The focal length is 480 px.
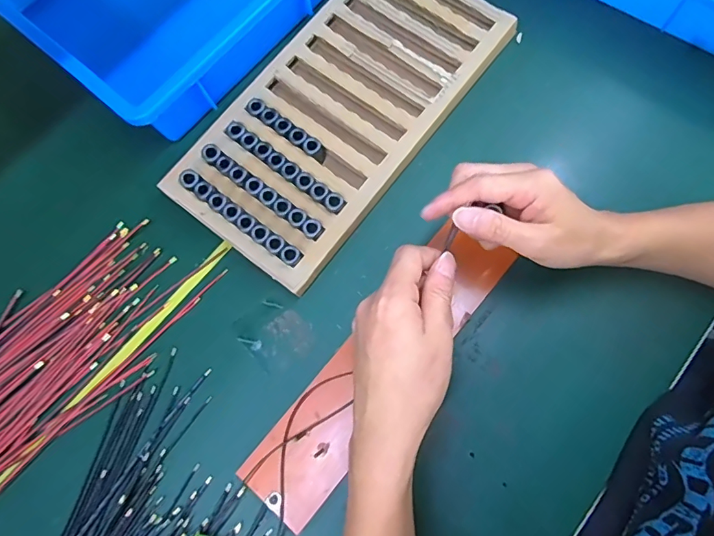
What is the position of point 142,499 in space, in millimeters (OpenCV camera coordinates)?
(-172, 187, 421)

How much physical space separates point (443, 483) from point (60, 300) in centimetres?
37.9

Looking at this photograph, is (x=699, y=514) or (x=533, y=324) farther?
(x=533, y=324)

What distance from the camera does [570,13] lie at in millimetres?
478

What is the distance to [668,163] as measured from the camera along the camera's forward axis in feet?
1.46

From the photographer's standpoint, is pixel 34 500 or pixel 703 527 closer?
pixel 703 527

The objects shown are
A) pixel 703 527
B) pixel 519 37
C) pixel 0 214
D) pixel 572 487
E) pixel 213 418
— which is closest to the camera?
pixel 703 527

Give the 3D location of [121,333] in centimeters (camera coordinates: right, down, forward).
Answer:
(-21.2, 5.8, 46.2)

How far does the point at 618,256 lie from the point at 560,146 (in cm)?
16.1

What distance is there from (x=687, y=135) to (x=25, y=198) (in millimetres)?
768

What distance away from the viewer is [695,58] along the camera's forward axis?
45.1 cm

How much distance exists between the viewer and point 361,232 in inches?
17.92

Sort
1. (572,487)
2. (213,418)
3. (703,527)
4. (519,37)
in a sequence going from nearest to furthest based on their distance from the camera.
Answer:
(703,527), (572,487), (213,418), (519,37)

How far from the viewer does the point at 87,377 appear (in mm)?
456

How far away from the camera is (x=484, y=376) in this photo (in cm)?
42.4

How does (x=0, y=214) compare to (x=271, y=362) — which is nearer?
(x=271, y=362)

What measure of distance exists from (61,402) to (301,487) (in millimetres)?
227

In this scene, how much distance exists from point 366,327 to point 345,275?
126 mm

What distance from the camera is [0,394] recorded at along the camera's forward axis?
452 millimetres

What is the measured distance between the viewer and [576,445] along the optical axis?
39.9 cm

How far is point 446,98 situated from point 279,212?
0.20 m

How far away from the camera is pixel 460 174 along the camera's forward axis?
1.167 ft

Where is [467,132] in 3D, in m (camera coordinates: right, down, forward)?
(0.112, -0.137, 0.464)
